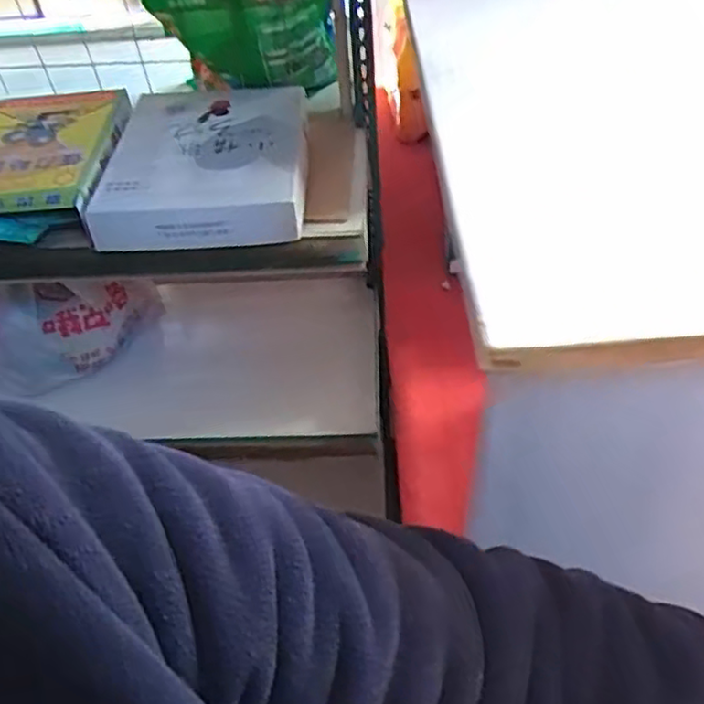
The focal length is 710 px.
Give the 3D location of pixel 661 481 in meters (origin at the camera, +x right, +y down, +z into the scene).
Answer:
(0.184, 0.077, 0.420)

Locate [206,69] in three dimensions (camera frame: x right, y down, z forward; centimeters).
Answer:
(-20.8, -40.3, 100.5)

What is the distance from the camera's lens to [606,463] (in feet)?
1.347

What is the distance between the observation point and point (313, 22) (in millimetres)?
923

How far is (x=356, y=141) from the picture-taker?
38.13 inches

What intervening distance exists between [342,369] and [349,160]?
2.275ft

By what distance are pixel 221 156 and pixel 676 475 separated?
619mm

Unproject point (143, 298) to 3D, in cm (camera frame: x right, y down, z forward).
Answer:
(-35.0, -9.0, 118.3)

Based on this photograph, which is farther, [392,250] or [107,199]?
[392,250]

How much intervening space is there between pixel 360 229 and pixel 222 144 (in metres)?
0.206

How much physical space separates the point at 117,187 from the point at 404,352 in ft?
1.491

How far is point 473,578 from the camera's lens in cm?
26.7

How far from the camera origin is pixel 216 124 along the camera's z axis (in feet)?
2.872

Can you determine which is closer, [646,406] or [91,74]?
[646,406]

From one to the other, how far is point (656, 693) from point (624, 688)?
0.048 ft

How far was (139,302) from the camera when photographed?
1.185 m

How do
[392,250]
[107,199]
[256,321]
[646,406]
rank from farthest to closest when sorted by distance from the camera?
[256,321]
[392,250]
[107,199]
[646,406]

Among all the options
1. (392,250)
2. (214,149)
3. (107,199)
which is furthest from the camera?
(392,250)

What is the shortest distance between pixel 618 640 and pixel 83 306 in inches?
36.34

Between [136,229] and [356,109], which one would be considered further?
[356,109]

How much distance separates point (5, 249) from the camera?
2.588ft

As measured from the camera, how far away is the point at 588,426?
15.32 inches

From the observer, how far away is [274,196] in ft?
2.518
